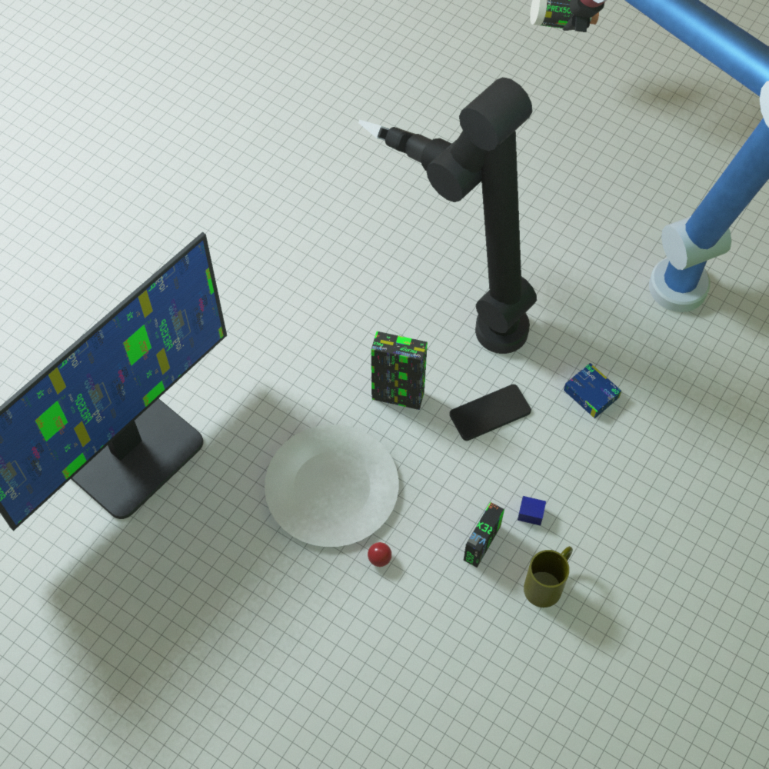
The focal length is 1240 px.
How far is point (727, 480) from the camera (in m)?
2.267
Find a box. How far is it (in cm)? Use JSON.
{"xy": [592, 390], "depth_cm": 232.5}
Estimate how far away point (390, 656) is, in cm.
210.7
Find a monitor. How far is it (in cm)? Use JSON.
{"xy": [113, 396], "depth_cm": 208.9}
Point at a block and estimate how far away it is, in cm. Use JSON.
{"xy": [531, 511], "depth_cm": 220.2}
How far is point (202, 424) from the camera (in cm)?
232.0
